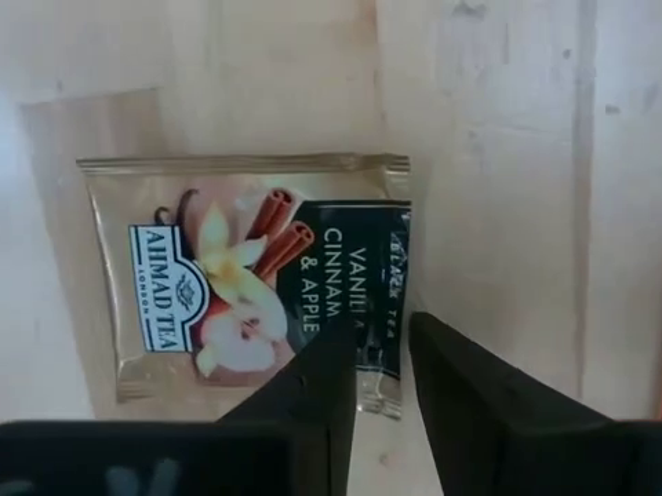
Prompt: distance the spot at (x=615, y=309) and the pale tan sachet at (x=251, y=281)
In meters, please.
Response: 0.081 m.

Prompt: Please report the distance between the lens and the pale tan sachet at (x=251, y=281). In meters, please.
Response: 0.102 m.

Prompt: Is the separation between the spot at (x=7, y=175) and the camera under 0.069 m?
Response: No.

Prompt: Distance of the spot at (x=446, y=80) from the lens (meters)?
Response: 0.091 m.

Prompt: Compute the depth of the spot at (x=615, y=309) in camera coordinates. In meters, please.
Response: 0.096 m.

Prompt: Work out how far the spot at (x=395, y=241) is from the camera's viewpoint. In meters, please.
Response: 0.096 m.

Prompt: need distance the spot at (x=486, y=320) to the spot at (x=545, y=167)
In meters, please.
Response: 0.036 m.

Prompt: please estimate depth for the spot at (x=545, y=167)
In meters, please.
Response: 0.092 m.

